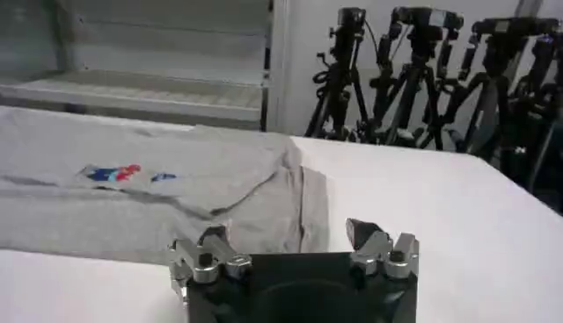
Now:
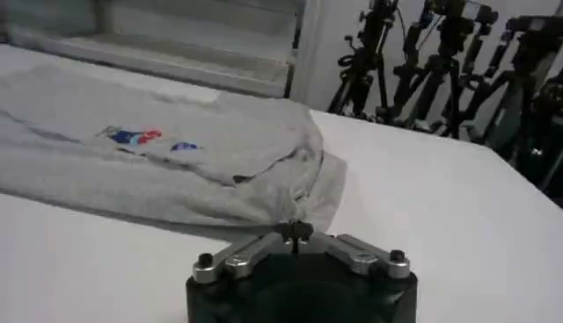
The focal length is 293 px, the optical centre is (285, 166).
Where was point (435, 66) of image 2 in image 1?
[410, 74]
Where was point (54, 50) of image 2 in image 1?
[13, 96]
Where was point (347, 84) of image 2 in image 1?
[324, 102]
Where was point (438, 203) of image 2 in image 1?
[439, 230]
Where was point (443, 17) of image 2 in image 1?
[411, 26]
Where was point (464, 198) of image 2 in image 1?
[465, 220]
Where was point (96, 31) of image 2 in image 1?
[58, 71]
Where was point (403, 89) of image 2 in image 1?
[381, 100]
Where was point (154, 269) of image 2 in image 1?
out of view
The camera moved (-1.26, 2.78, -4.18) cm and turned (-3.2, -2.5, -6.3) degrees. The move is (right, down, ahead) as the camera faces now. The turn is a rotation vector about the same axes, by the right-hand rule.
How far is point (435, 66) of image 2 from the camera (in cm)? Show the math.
In image 1: (410, 74)
Lens distortion: small
Corrected for the turn = (410, 74) rotated by (3.2, 2.5, 6.3) degrees = (439, 69)
Parallax in x = 439 - 435 = 4 px, too small to triangulate
Depth ≈ 102.4 cm
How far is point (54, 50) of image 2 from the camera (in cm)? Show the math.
In image 1: (13, 96)
Lens distortion: small
Corrected for the turn = (13, 96) rotated by (3.2, 2.5, 6.3) degrees = (41, 53)
Parallax in x = 41 - 54 = -13 px
Pixels from centre = 41 - 285 = -244 px
Depth = (focal length * move right - pixels from centre * move ahead) / parallax = (293 * (-1.26) - (-244) * (-4.18)) / (-13) = (-369.18 - 1019.92) / (-13) = -1389.1 / (-13) = 106.9 cm
